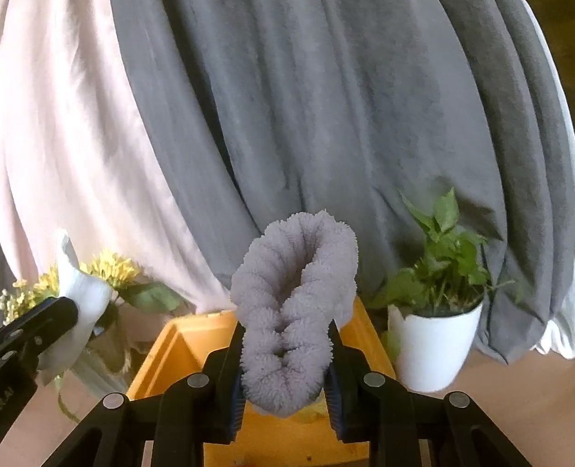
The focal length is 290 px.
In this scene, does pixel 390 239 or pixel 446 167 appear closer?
pixel 446 167

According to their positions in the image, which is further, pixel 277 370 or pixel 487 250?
pixel 487 250

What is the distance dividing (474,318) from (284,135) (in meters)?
0.369

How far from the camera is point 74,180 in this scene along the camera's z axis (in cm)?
41.0

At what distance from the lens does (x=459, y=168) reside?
331mm

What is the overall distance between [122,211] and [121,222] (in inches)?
0.92

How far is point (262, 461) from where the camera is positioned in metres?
0.264

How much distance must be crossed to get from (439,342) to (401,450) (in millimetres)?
309

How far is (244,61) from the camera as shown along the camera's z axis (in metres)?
0.353

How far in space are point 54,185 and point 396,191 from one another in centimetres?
60.8

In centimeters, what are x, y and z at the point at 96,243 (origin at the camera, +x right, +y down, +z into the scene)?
(-35.9, 1.4, 45.2)

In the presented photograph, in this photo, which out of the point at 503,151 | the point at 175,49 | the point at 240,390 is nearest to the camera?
the point at 240,390

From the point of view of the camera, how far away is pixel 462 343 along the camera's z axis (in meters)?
0.298

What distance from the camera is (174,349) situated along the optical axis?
360 millimetres

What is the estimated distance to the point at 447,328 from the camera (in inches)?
11.19

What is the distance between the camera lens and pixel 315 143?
35.2cm

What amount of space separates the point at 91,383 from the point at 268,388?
457 mm

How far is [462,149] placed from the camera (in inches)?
12.49

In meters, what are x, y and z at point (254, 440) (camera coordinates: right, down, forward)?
(-0.042, 0.259, 0.290)

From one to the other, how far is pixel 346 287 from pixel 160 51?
405mm

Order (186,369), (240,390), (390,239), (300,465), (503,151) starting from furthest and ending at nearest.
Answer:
1. (390,239)
2. (186,369)
3. (503,151)
4. (300,465)
5. (240,390)

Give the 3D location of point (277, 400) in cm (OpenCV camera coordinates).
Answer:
(-0.3, 5.2, 7.8)

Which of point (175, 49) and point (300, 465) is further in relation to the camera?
point (175, 49)
